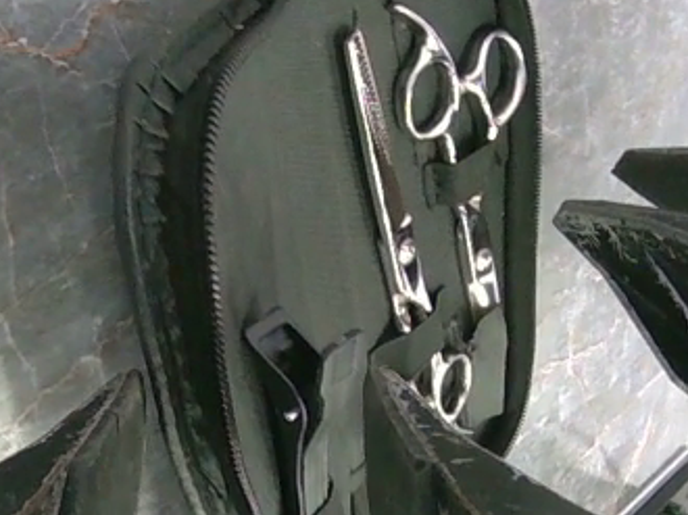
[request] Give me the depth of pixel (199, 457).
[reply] It's roughly 17.3 cm from the lens.
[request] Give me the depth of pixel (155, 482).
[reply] It's roughly 20.9 cm from the lens.
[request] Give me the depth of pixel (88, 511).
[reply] It's roughly 9.5 cm from the lens.
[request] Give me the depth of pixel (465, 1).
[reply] It's roughly 25.3 cm from the lens.
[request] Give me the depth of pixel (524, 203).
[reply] It's roughly 29.5 cm from the lens.
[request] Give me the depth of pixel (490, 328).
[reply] It's roughly 30.4 cm from the lens.
